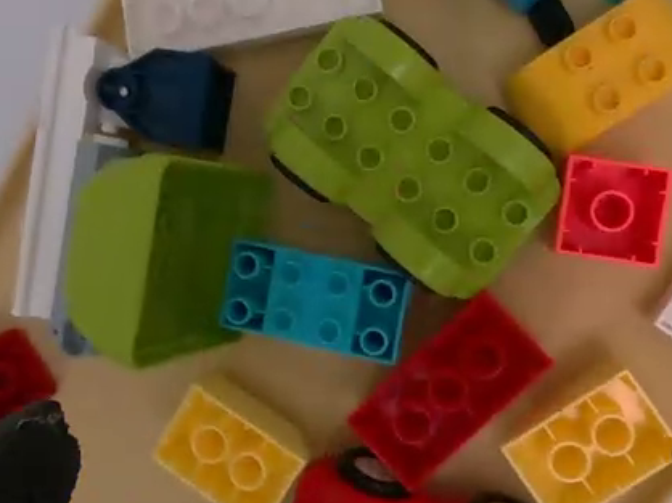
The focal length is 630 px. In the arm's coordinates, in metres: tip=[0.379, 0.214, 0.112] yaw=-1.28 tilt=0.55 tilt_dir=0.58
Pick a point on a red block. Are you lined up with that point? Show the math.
Red block: at (479, 362)
Going straight down, the gripper lands at: (432, 341)
Offset right in the image ≈ 0.015 m
Offset up in the image ≈ -0.007 m
Image right, in the arm's axes = (cos(yaw), sin(yaw)) = (cos(-1.28), sin(-1.28)) = (0.287, -0.958)
Image up, in the arm's axes = (-sin(yaw), cos(yaw)) = (0.958, 0.287)
Move = offset right × image right + offset up × image up = 0.015 × (0.287, -0.958) + (-0.007) × (0.958, 0.287) = (-0.002, -0.016) m
Goal = tip + move = (0.379, 0.214) + (-0.002, -0.016) = (0.377, 0.198) m
Length of the move = √((-0.002)² + (-0.016)²) = 0.016 m
Lined up (within 0.02 m)? 0.016 < 0.02, so yes
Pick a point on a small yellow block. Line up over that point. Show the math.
Small yellow block: at (608, 439)
Going straight down, the gripper lands at: (432, 341)
Offset right in the image ≈ 0.054 m
Offset up in the image ≈ -0.031 m
Image right, in the arm's axes = (cos(yaw), sin(yaw)) = (cos(-1.28), sin(-1.28)) = (0.287, -0.958)
Image up, in the arm's axes = (-sin(yaw), cos(yaw)) = (0.958, 0.287)
Move = offset right × image right + offset up × image up = 0.054 × (0.287, -0.958) + (-0.031) × (0.958, 0.287) = (-0.014, -0.061) m
Goal = tip + move = (0.379, 0.214) + (-0.014, -0.061) = (0.365, 0.153) m
Length of the move = √((-0.014)² + (-0.061)²) = 0.063 m
Lined up to begin with (within 0.02 m)? 0.063 ≥ 0.02, so no
